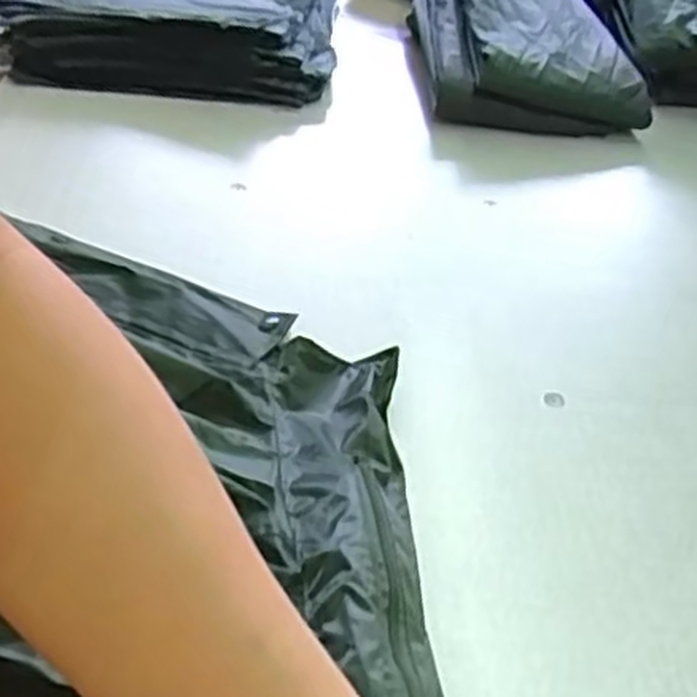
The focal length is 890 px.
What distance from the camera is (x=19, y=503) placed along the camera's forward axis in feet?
0.813

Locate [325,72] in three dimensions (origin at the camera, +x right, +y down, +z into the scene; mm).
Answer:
(-24, -283, 903)

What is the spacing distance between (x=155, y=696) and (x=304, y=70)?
74.0 centimetres

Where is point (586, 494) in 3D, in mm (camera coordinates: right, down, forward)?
(143, 87, 531)

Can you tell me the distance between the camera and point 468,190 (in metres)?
0.807

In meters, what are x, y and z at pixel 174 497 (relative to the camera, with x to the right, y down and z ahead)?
(-0.048, 0.041, 0.249)

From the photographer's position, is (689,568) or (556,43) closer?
(689,568)

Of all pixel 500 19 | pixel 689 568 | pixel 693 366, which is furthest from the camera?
pixel 500 19

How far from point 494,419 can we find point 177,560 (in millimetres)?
375

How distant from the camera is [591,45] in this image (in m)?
0.935

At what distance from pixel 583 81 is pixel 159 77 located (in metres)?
0.424

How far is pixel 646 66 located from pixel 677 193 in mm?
242

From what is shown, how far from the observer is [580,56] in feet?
3.029

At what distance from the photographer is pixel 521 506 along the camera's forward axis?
1.714 ft

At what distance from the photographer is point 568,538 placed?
0.504m

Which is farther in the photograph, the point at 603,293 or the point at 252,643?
the point at 603,293

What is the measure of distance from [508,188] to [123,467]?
0.612 metres

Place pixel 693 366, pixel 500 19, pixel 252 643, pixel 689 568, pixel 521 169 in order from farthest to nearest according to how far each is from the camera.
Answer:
1. pixel 500 19
2. pixel 521 169
3. pixel 693 366
4. pixel 689 568
5. pixel 252 643

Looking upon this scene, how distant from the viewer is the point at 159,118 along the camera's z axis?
2.792 ft

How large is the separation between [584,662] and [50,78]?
710 millimetres

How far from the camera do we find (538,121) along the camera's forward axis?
0.880 metres

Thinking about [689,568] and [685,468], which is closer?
[689,568]

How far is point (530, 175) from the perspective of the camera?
32.55 inches
